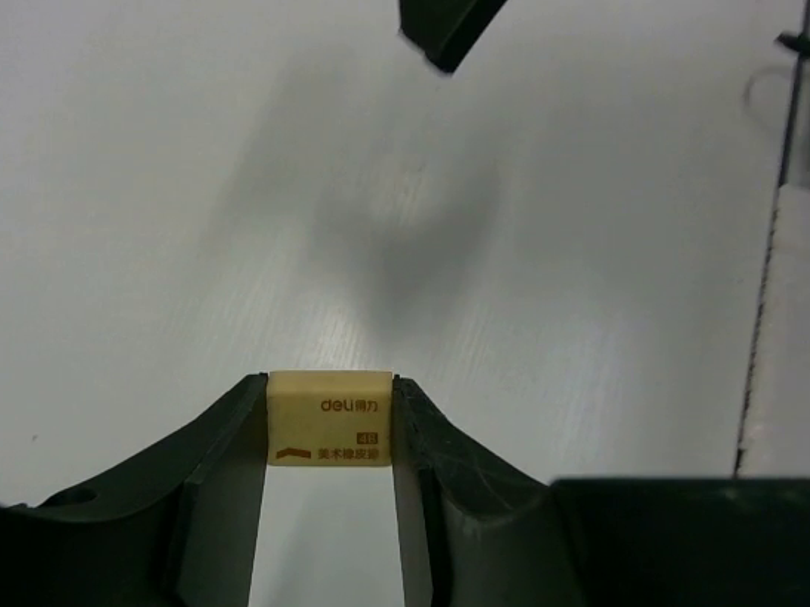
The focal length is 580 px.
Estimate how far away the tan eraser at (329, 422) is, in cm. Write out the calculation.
Physical size ≈ 2.3 cm
Opposite edges: (329, 372), (329, 465)
Size in pixels = 465 − 372 = 93 px
Depth = focal length × physical size / size in pixels = 580 × 2.3 / 93 = 14.3 cm
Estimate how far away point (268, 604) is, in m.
0.32
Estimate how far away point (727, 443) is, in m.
0.34
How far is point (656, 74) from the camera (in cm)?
40.6
